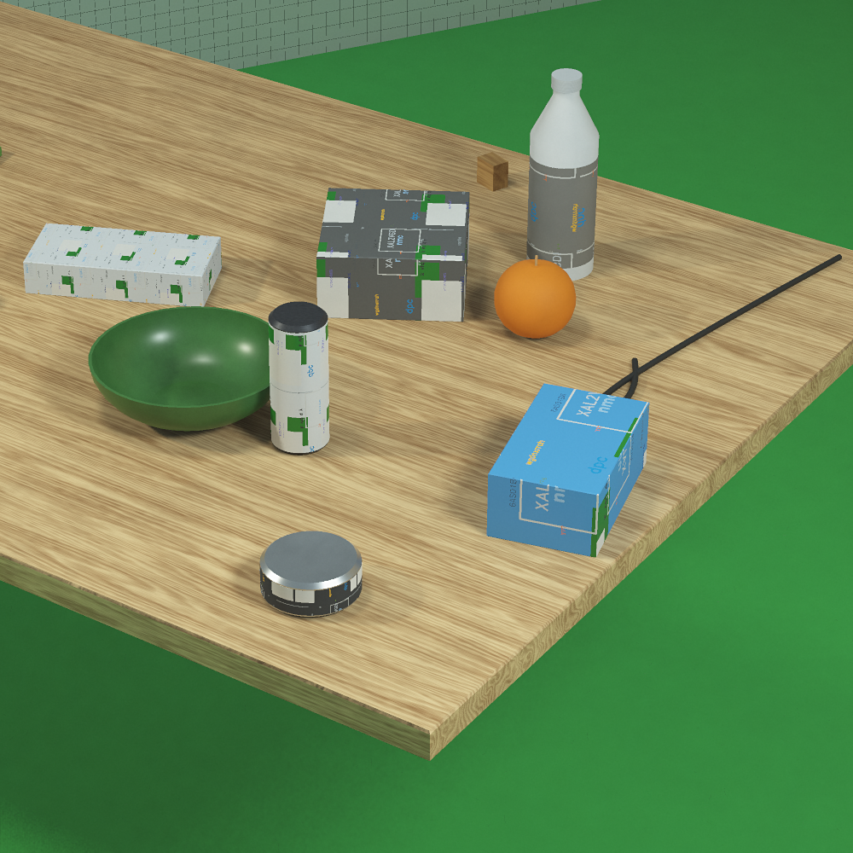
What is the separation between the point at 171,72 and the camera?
3.20 m

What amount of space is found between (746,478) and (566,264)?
1391 millimetres

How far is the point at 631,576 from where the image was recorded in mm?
3875

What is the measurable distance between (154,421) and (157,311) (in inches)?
6.51

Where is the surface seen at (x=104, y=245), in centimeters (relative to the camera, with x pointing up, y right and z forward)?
(18.1, -32.2, 276.0)

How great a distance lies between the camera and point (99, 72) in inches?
126.08

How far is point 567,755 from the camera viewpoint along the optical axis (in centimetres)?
353.0

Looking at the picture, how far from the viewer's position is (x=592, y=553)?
92.70 inches

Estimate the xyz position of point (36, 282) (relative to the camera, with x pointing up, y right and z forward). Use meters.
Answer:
(0.143, -0.388, 2.740)

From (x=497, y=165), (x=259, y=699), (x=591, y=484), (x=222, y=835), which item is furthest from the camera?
(x=259, y=699)

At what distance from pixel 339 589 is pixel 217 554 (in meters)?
0.14

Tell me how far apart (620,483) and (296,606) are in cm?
31.9

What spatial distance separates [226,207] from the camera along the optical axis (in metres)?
2.91

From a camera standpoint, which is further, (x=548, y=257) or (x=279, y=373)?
(x=548, y=257)

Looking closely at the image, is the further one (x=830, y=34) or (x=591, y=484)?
(x=830, y=34)

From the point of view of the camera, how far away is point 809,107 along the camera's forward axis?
17.084 feet

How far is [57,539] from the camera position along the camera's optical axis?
2374 mm

